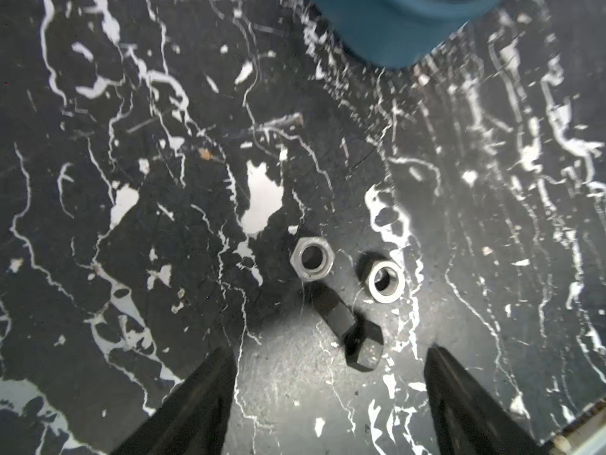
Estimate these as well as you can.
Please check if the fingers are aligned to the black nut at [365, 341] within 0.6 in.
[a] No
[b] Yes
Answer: [a] No
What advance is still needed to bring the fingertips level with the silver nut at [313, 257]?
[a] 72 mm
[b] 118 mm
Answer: [a] 72 mm
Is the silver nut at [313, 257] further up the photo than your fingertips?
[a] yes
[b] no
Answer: [a] yes
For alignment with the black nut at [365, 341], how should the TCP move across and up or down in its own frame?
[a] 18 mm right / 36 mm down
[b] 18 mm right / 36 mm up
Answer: [a] 18 mm right / 36 mm down
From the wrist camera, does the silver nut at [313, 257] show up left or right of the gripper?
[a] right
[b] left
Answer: [b] left
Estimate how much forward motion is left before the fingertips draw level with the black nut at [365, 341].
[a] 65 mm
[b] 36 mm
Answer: [b] 36 mm
